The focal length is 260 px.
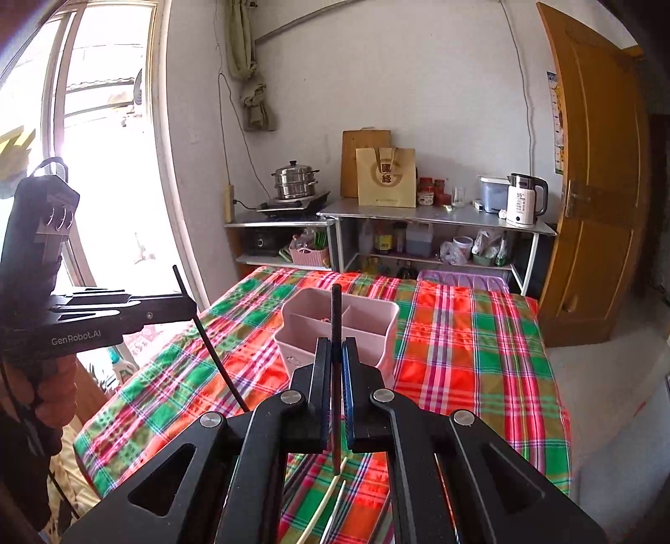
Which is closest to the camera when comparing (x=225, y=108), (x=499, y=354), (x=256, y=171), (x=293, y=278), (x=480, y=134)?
(x=499, y=354)

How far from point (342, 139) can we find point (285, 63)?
747 mm

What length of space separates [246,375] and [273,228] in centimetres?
127.9

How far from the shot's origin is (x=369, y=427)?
0.223 ft

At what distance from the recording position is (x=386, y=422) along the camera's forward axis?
2.74 inches

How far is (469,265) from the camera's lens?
135.8 centimetres

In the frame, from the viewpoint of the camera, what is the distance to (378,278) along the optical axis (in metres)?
0.669

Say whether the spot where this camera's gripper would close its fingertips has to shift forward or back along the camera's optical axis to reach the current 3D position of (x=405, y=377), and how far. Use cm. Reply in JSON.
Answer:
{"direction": "forward", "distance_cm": 24.7}

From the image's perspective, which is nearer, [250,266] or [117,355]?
[117,355]

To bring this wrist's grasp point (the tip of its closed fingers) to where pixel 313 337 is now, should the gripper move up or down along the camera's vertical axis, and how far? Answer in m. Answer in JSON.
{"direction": "down", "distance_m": 0.042}

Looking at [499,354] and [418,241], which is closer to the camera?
[499,354]

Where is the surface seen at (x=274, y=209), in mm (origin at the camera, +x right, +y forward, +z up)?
(-325, 1360, 392)

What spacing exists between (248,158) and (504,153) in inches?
64.82

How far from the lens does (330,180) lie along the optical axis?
64.03 inches

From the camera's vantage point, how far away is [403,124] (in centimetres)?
129.7

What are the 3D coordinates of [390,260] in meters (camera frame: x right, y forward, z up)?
(0.370, 1.642, 0.130)

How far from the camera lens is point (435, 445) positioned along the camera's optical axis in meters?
0.061

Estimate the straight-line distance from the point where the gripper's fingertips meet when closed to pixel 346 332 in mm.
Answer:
194

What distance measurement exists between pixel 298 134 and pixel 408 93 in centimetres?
78.3

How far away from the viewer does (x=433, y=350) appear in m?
0.422

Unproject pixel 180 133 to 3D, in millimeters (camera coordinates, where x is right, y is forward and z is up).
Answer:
(-834, 1054, 804)

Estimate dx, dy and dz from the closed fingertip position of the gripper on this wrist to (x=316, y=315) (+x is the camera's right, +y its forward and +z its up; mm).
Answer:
(-26, 263, -16)

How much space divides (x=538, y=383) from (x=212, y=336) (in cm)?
63.6

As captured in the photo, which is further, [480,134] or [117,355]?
[480,134]

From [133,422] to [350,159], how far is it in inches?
63.78

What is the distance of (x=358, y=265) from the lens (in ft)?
5.414

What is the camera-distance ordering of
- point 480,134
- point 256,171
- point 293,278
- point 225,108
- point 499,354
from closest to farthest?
point 499,354, point 293,278, point 480,134, point 225,108, point 256,171
